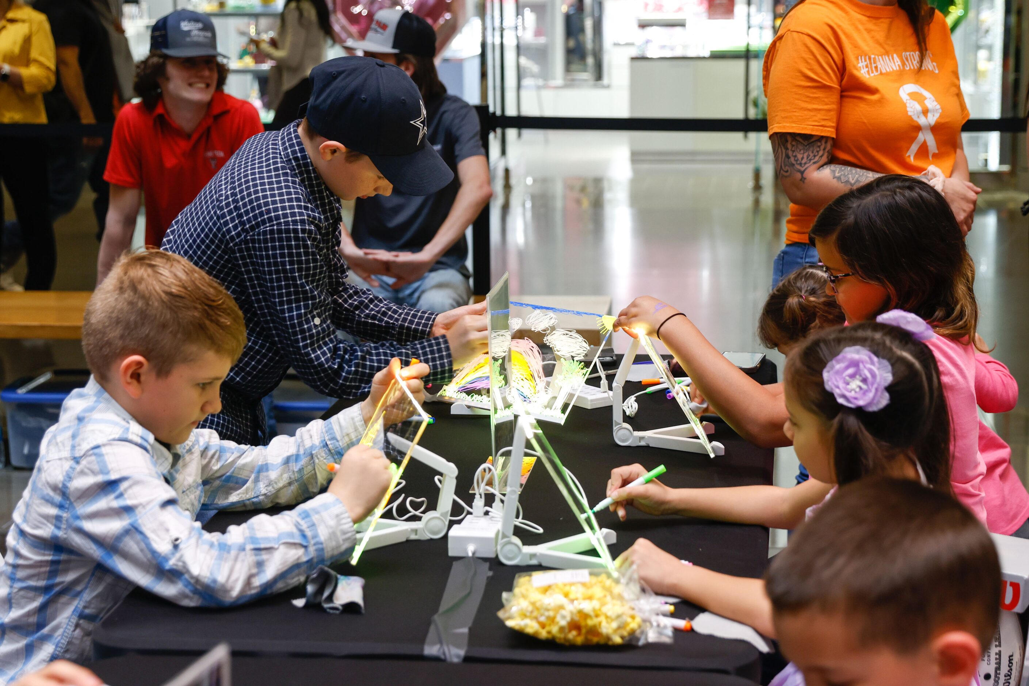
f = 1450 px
Prompt: Size comparison between the clear plastic bag located at (586, 608) and the navy dallas cowboys cap located at (378, 120), please. Which is bigger?
Response: navy dallas cowboys cap

Prompt: Farther one, the navy dallas cowboys cap located at (378, 120) or the clear plastic bag located at (586, 608)?
Response: navy dallas cowboys cap

